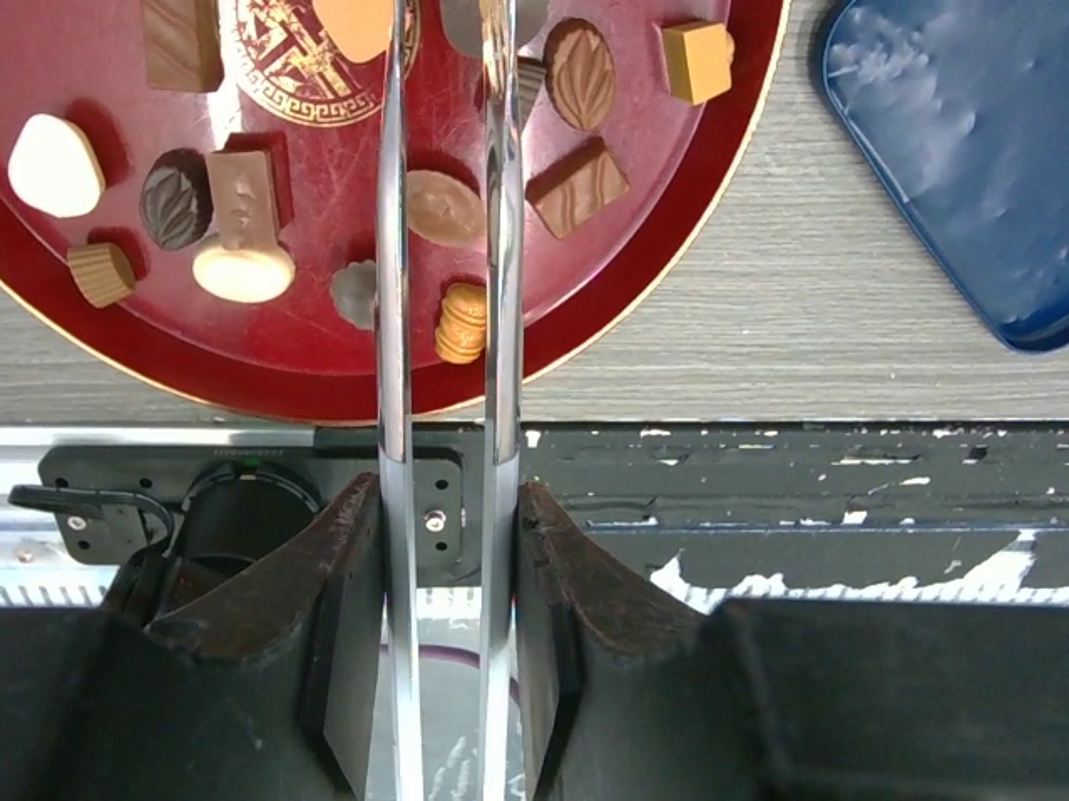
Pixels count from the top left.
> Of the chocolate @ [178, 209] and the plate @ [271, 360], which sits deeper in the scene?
In terms of distance to the camera, between the chocolate @ [178, 209] and the plate @ [271, 360] the larger belongs to the plate.
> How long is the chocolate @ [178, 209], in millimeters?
The longest measurement of the chocolate @ [178, 209] is around 35 millimeters.
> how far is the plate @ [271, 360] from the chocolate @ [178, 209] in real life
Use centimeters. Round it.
The straight-line distance between the chocolate @ [178, 209] and the plate @ [271, 360] is 8 centimeters.
